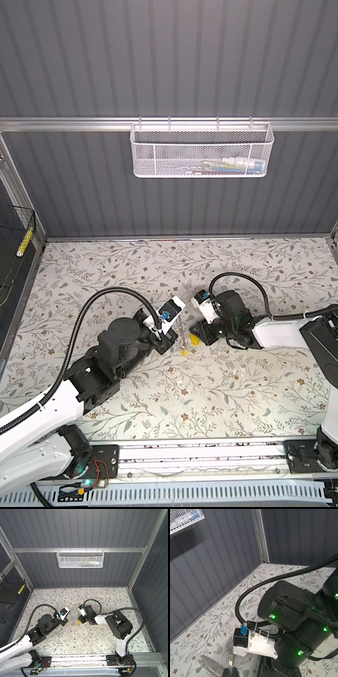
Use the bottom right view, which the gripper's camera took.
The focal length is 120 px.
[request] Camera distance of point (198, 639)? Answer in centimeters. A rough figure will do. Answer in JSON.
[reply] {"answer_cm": 47}
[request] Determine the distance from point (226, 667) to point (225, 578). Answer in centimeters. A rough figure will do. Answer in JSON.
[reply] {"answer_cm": 46}
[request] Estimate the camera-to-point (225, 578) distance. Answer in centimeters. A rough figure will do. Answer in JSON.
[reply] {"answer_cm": 71}
